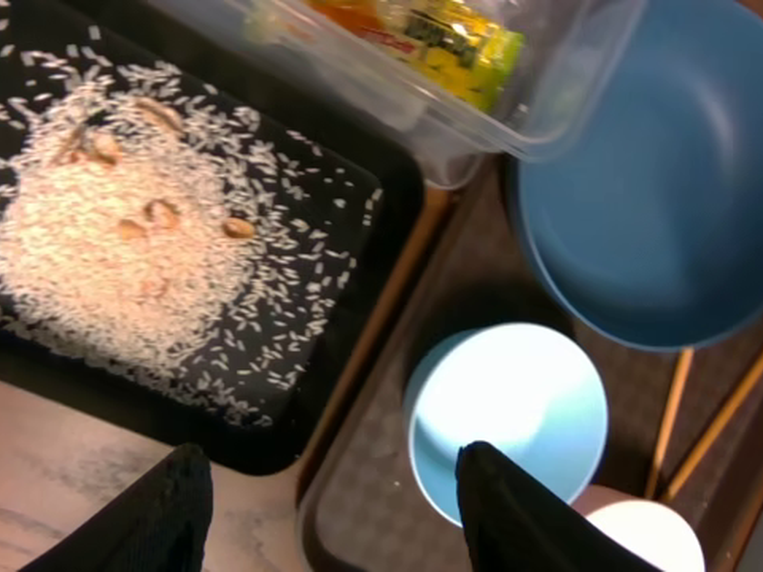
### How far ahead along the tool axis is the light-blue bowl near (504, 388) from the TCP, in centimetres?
Approximately 19.7 centimetres.

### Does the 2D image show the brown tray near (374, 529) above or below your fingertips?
The brown tray near (374, 529) appears below the fingertips in the 2D image.

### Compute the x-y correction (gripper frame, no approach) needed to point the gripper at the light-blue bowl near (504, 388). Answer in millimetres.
Move 112 millimetres to the right and 131 millimetres down.

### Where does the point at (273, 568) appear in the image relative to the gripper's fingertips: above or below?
The point at (273, 568) appears below the gripper's fingertips in the image.

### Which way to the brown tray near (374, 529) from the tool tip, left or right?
Right, as far as I can tell.

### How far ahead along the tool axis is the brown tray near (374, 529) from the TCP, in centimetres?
Still 15.4 centimetres.

